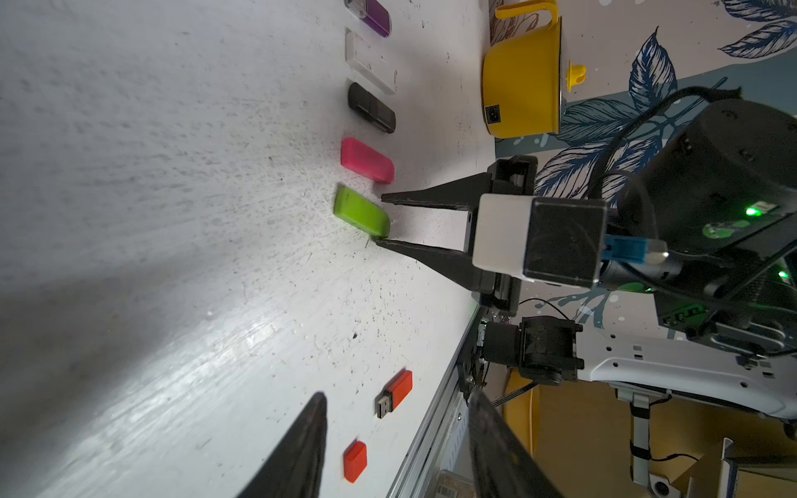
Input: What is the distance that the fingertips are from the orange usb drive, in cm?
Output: About 16.3 centimetres.
